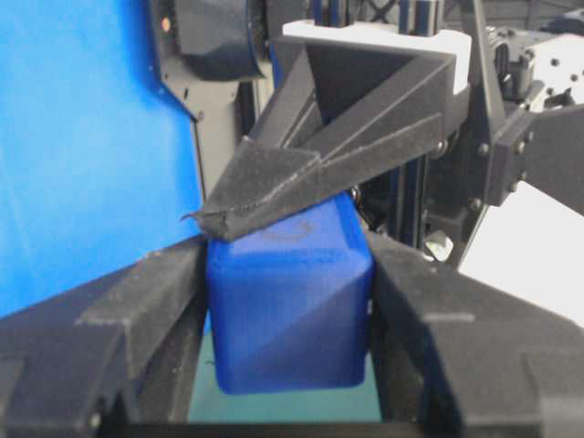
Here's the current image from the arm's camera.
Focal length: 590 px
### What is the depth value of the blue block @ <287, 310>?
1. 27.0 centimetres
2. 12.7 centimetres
2

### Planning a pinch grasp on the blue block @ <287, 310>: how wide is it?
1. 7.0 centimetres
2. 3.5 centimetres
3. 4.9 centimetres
2

